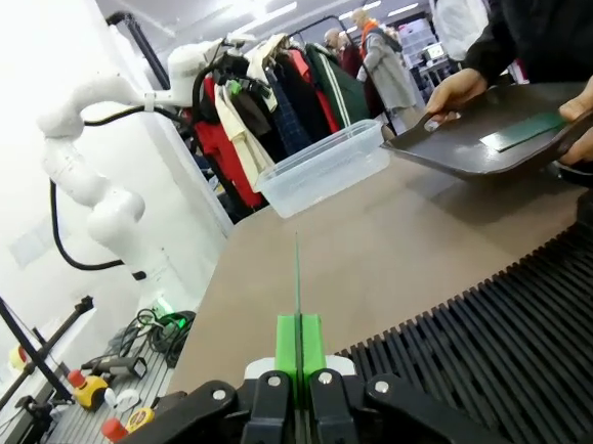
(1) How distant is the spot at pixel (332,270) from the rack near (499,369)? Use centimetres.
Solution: 32.6cm
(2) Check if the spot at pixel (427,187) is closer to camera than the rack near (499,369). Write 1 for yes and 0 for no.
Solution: 0
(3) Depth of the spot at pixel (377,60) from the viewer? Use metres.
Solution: 3.012m
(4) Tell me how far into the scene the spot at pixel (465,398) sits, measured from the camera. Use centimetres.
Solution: 20.3cm
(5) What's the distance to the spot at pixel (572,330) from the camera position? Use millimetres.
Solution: 200mm
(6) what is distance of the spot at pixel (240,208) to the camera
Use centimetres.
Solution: 238.1cm
